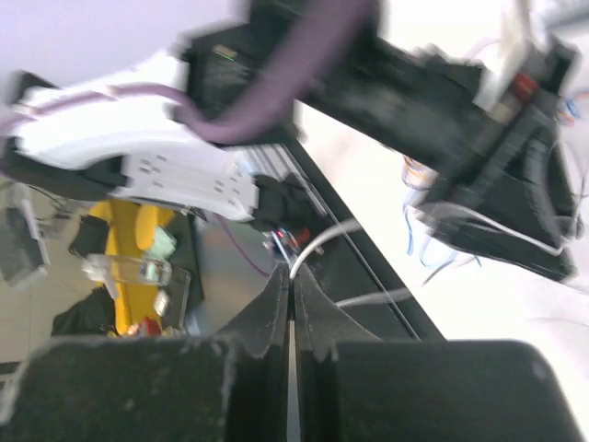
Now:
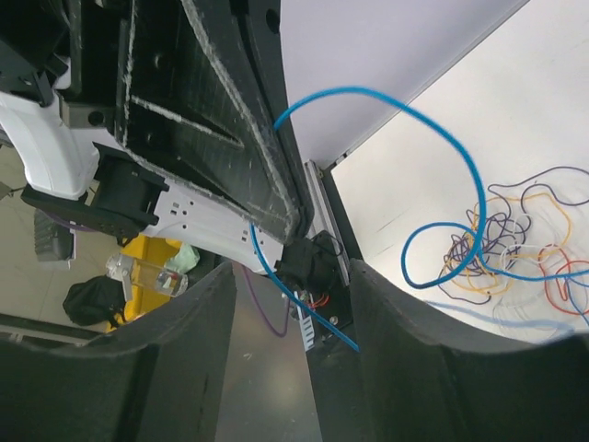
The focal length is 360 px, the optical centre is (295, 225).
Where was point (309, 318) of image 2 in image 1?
[295, 256]
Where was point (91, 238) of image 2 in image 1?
[61, 265]
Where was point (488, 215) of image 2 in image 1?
hidden
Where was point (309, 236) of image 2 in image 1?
[276, 179]
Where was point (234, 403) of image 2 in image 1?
hidden
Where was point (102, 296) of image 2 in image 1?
[89, 320]
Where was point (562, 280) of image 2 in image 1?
hidden
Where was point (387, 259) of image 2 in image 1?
[353, 177]
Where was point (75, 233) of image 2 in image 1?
[41, 239]
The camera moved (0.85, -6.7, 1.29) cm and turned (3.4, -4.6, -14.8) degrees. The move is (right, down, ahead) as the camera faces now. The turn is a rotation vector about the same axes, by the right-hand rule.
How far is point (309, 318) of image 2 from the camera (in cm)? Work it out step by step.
Match in image 1: (295, 256)
Lens distortion: small
Corrected for the turn = (295, 256) rotated by (-3.4, 4.6, 14.8) degrees = (313, 280)
Disparity in y = 280 - 318 = -38 px
Pixels from centre = 280 - 225 = 55 px
Depth = (focal length * move down - pixels from centre * move ahead) / disparity = (360 * (-6.7) - 55 * 1.29) / (-38) = (-2412 - 70.95) / (-38) = -2482.95 / (-38) = 65.3 cm
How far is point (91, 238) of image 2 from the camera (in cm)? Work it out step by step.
Match in image 1: (61, 265)
Lens distortion: small
Corrected for the turn = (61, 265) rotated by (-3.4, 4.6, 14.8) degrees = (94, 229)
Disparity in y = 229 - 238 = -9 px, too small to triangulate
Depth ≈ 268.8 cm
